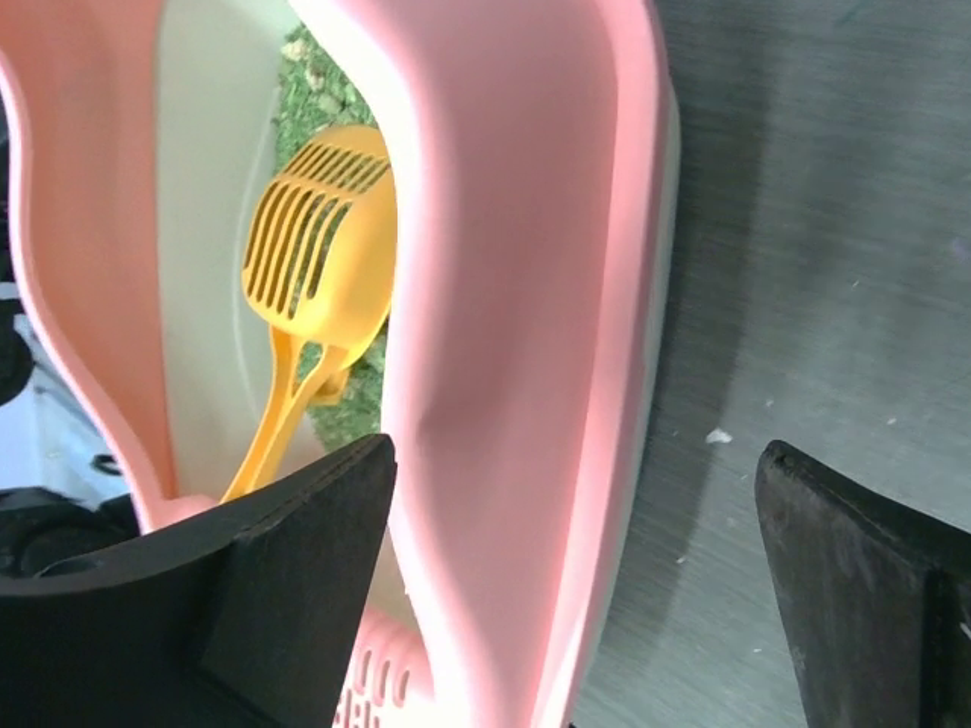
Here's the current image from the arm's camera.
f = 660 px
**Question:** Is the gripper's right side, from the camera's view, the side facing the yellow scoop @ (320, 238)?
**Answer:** no

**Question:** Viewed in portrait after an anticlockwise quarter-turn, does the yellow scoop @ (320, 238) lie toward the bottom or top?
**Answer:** bottom

